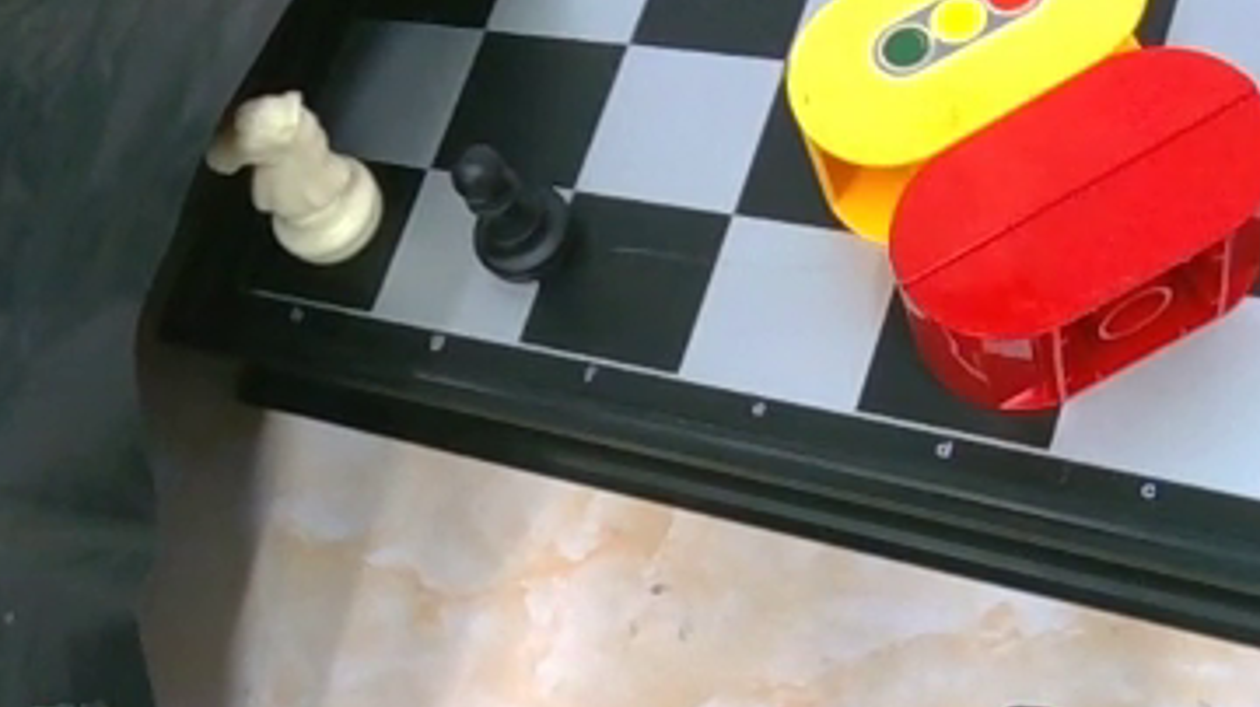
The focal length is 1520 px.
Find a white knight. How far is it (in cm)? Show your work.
Pixel: (316, 197)
Opposite edges: (234, 111), (362, 245)
Apparent span = √((362 − 234)² + (245 − 111)²) = 185 px
Actual span ≈ 4.0 cm
Depth = focal length × actual span / apparent span = 1520 × 4.0 / 185 = 32.9 cm
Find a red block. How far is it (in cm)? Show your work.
Pixel: (1079, 232)
Opposite edges: (1028, 106), (1160, 345)
Apparent span = √((1160 − 1028)² + (345 − 106)²) = 273 px
Actual span ≈ 4.7 cm
Depth = focal length × actual span / apparent span = 1520 × 4.7 / 273 = 26.2 cm
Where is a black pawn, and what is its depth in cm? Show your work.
Pixel: (523, 215)
Opposite edges: (496, 153), (538, 279)
Apparent span = √((538 − 496)² + (279 − 153)²) = 133 px
Actual span ≈ 2.6 cm
Depth = focal length × actual span / apparent span = 1520 × 2.6 / 133 = 29.7 cm
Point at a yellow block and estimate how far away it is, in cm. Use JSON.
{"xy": [957, 29], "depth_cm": 26.0}
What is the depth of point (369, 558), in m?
0.349
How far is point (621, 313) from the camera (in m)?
0.303
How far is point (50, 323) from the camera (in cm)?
30.0
